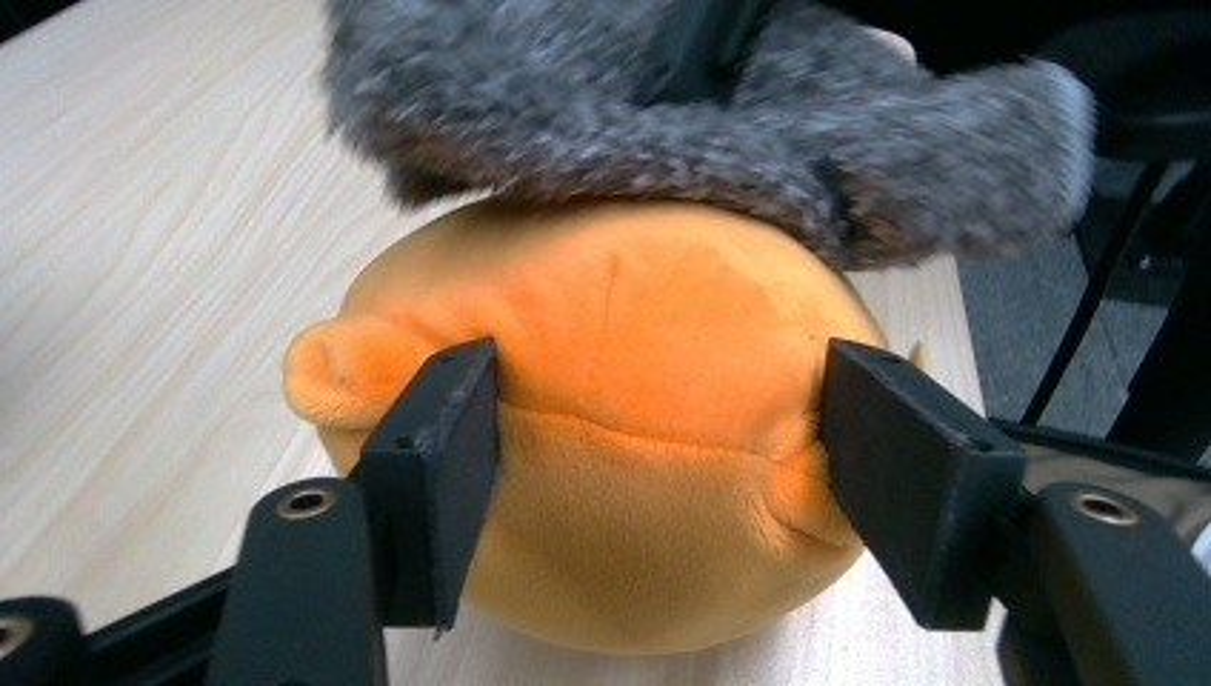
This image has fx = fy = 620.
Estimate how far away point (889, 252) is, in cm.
12.6
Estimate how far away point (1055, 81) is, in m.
0.124
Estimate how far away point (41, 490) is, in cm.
20.3
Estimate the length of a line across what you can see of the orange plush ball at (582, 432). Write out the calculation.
True span ≈ 8.0 cm
Edges: (579, 646), (586, 203)
Span in pixels = √((586 - 579)² + (646 - 203)²) = 443 px
